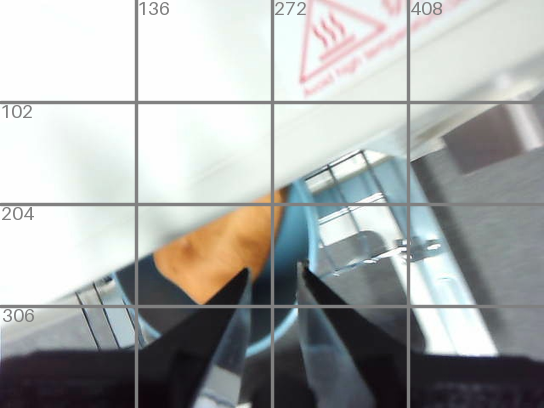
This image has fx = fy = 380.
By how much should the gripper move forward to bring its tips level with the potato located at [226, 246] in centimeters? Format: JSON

{"result_cm": 4.1}

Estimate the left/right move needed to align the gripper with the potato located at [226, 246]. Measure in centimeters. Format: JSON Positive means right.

{"right_cm": -2.4}

